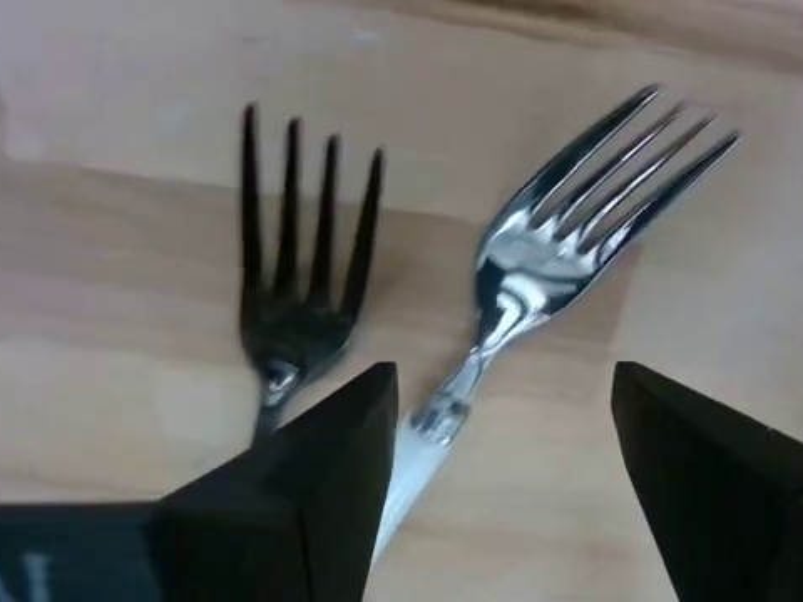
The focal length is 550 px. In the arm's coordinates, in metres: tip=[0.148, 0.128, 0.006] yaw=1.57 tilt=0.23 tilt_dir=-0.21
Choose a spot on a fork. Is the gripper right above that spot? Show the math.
Fork: at (549, 248)
Where the gripper would land: (516, 349)
Gap right in the picture ≈ 0.004 m
Gap up in the picture ≈ 0.026 m
Picture right, in the arm's axes = (cos(yaw), sin(yaw)) = (cos(1.57), sin(1.57)) = (0.001, 1.000)
Picture up, in the arm's axes = (-sin(yaw), cos(yaw)) = (-1.000, 0.001)
Move = gap right · picture right + gap up · picture up = 0.004 · (0.001, 1.000) + 0.026 · (-1.000, 0.001) = (-0.026, 0.004) m
Goal = tip + move = (0.148, 0.128) + (-0.026, 0.004) = (0.122, 0.132) m
Distance to move = √((-0.026)² + 0.004²) = 0.026 m
Lined up (within 0.02 m)? 0.026 ≥ 0.02, so no
